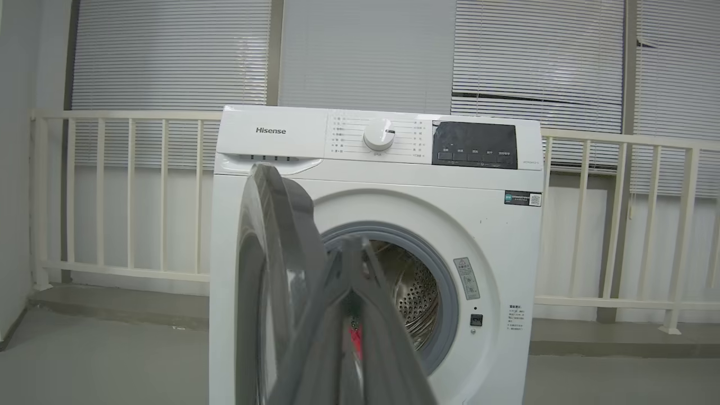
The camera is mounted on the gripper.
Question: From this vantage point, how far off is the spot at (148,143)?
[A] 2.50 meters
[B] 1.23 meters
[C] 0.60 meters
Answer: B

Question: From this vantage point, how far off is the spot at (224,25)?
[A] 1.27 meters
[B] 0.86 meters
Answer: A

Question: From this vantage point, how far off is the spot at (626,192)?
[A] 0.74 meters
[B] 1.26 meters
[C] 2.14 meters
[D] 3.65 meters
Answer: B

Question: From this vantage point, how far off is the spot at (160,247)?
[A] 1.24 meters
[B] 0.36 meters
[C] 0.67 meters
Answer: A

